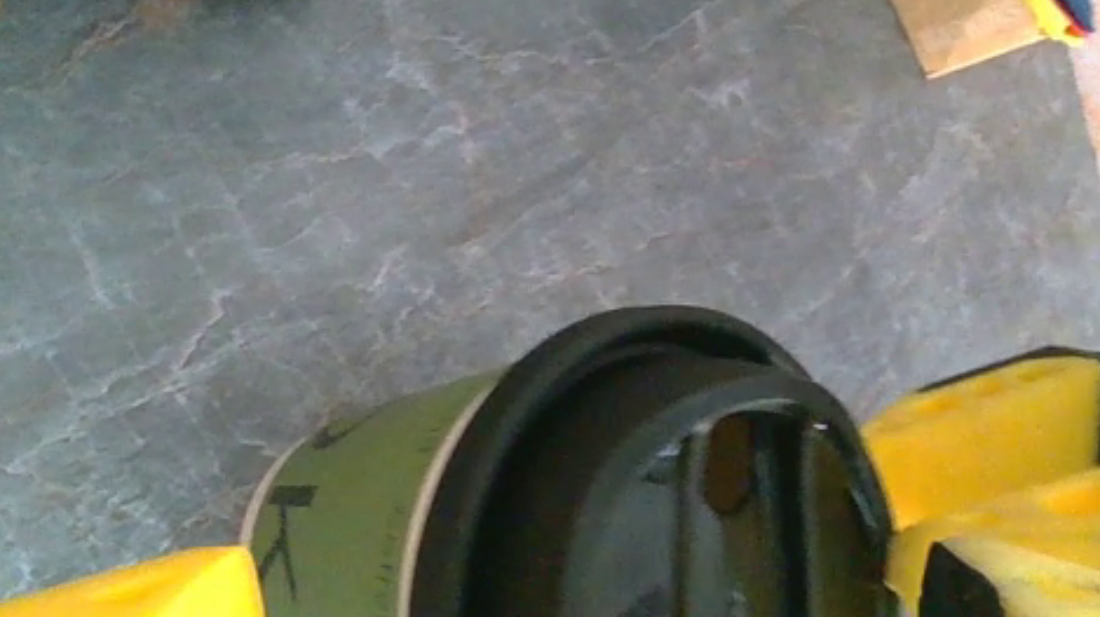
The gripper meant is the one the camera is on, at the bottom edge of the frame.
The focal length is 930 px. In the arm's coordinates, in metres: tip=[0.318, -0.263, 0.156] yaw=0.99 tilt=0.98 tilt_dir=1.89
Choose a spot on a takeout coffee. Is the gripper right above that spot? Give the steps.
Takeout coffee: pixel (610, 575)
Spot straight below the gripper: (148, 542)
Gap right in the image: about 0.023 m
Gap up in the image: about -0.002 m
Image right, in the arm's axes = (cos(yaw), sin(yaw)) = (cos(0.99), sin(0.99)) = (0.549, 0.836)
Image up, in the arm's axes = (-sin(yaw), cos(yaw)) = (-0.836, 0.549)
Move = gap right * image right + gap up * image up = 0.023 * (0.549, 0.836) + (-0.002) * (-0.836, 0.549) = (0.014, 0.018) m
Goal = tip + move = (0.318, -0.263) + (0.014, 0.018) = (0.332, -0.245) m
Length of the move = sqrt(0.014^2 + 0.018^2) = 0.023 m
Lined up (within 0.02 m)? 0.023 >= 0.02, so no
